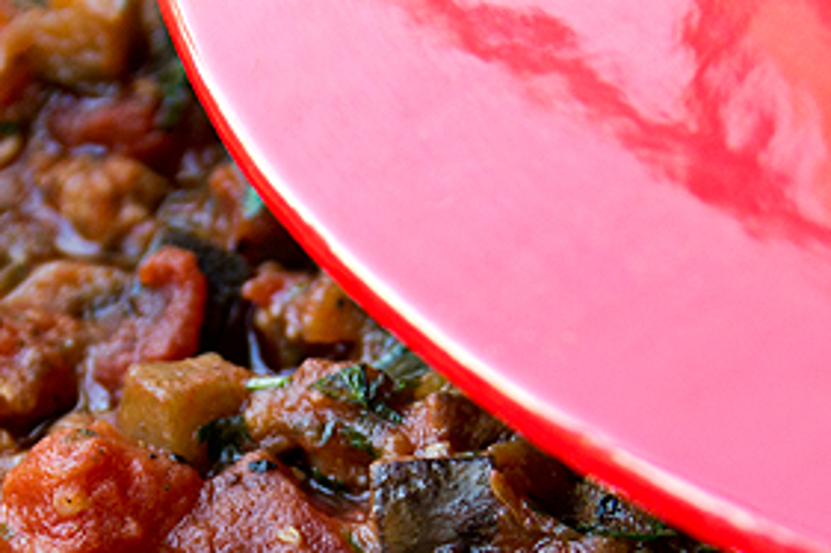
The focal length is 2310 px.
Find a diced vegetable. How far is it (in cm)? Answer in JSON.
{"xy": [178, 403], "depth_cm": 28.2}
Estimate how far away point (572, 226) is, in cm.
22.4
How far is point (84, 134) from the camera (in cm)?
33.2
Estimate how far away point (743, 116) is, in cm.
23.0
